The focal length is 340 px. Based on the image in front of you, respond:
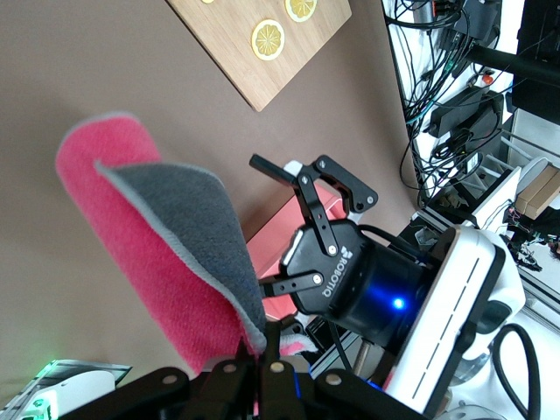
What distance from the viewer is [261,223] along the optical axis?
80.7 centimetres

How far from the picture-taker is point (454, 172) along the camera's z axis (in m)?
1.289

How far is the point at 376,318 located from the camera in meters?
0.246

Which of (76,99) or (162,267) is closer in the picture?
(162,267)

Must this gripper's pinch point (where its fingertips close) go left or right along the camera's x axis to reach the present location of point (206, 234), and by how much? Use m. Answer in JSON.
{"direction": "left", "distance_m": 0.024}

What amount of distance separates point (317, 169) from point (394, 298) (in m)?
0.111

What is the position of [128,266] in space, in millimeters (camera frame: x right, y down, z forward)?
(-76, 26, 167)

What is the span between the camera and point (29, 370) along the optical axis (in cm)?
64.4

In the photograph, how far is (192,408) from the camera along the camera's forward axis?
0.090 meters

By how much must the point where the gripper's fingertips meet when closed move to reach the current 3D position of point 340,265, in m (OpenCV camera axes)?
(0.054, -0.023, 0.092)

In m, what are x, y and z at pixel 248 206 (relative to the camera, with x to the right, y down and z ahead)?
(-0.076, -0.017, 0.747)

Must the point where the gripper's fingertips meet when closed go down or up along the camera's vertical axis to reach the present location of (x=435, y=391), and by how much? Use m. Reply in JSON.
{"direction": "down", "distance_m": 0.053}

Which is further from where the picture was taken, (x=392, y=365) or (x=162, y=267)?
(x=392, y=365)

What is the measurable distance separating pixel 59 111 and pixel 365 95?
59.8 centimetres

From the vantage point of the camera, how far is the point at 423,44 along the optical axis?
0.776 meters

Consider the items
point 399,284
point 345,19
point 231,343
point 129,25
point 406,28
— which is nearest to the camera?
point 231,343

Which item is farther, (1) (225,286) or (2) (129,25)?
(2) (129,25)

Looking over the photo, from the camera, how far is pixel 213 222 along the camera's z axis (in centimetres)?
15.6

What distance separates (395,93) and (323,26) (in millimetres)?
314

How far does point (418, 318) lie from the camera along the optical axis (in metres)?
0.227

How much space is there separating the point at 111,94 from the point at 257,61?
0.231m

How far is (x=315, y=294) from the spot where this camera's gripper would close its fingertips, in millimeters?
96

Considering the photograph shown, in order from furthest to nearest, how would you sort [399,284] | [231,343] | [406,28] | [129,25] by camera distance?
[406,28] → [129,25] → [399,284] → [231,343]

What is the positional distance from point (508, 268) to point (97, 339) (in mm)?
754

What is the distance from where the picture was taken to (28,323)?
585mm

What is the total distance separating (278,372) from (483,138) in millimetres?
1303

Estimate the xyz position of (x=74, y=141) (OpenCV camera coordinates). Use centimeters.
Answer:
(-10.6, -3.7, 17.1)
